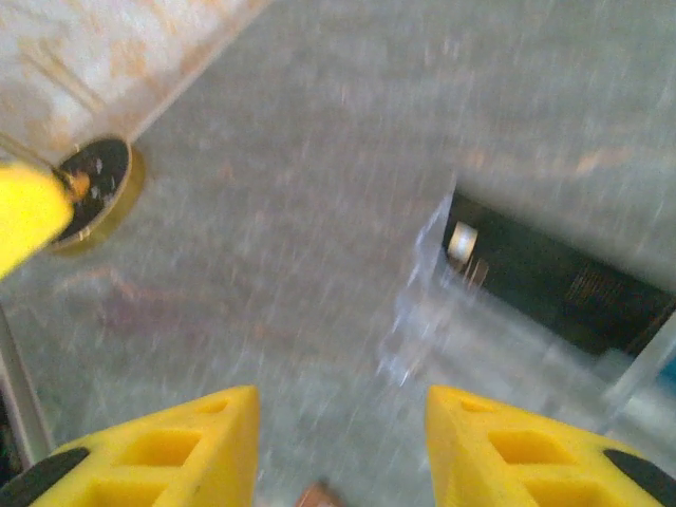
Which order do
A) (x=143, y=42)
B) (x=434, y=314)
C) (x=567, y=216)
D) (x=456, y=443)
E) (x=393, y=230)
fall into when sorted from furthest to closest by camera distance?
1. (x=143, y=42)
2. (x=393, y=230)
3. (x=567, y=216)
4. (x=434, y=314)
5. (x=456, y=443)

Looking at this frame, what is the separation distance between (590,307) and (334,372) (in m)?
0.172

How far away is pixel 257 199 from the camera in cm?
37.9

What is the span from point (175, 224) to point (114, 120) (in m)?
0.269

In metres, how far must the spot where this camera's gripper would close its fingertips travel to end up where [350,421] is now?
0.183

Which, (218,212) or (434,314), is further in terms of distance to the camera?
(218,212)

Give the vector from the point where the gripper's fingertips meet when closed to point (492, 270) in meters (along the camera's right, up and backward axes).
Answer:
(0.065, 0.026, -0.086)

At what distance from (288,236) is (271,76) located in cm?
21.5

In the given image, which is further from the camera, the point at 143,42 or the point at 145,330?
the point at 143,42

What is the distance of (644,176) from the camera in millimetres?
260

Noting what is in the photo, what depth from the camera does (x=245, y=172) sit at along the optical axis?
0.401 m

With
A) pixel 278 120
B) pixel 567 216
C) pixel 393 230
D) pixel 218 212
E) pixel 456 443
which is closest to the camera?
pixel 456 443

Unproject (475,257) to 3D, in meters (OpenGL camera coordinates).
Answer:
(0.059, -0.003, -0.183)

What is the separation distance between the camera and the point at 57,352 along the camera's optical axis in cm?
38.9

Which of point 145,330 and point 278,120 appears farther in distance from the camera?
point 278,120

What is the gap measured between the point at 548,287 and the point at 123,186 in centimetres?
42.4

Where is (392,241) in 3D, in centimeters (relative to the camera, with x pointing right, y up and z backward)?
(3.7, 0.6, -30.8)

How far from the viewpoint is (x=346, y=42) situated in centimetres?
43.4

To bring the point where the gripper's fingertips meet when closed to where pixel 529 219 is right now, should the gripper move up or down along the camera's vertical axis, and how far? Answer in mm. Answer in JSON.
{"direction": "up", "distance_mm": 47}

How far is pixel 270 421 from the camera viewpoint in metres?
0.281

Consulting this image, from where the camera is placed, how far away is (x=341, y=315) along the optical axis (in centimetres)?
29.6

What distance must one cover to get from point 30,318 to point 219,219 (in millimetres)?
236

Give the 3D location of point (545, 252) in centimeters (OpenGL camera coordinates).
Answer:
(7.8, -0.1, -15.8)

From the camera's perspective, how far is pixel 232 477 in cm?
7.2

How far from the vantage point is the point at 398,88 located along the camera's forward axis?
0.375 m

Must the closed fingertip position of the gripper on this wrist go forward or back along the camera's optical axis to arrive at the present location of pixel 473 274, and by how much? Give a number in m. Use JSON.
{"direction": "forward", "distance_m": 0.095}

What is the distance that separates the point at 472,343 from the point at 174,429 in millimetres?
149
